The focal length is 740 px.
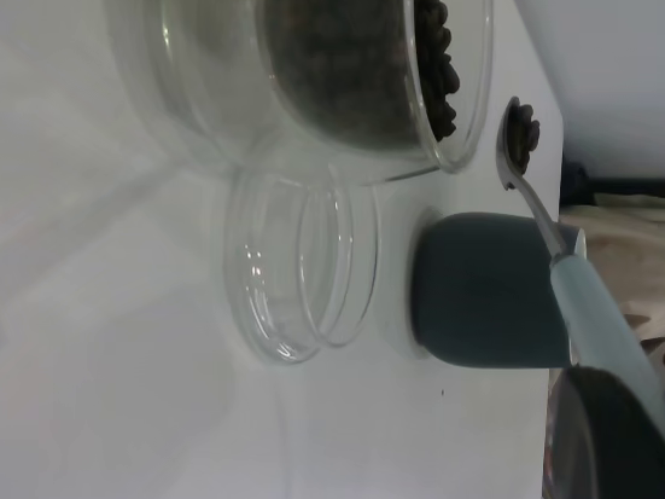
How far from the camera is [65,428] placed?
18.9 cm

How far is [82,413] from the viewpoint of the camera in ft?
0.638

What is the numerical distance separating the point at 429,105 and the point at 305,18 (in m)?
0.041

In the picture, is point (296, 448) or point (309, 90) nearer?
point (309, 90)

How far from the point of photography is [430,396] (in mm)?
468

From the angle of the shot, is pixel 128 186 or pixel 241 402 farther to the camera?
pixel 241 402

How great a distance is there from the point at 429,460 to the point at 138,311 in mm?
308

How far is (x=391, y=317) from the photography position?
1.300 ft

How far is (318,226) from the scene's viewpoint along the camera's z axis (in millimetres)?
311

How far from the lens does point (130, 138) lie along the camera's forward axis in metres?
0.207

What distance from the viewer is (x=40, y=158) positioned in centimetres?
17.9

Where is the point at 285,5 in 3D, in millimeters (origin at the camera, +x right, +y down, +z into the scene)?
(-12, -63, 194)

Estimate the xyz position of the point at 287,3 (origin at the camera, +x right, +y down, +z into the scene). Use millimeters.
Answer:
(-11, -64, 193)

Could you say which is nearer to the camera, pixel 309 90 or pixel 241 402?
pixel 309 90

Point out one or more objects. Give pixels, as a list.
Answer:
- spoon [590, 305]

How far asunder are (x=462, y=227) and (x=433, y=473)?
0.557ft

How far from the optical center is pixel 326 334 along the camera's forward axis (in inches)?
12.71

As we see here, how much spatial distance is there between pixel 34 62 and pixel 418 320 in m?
0.285
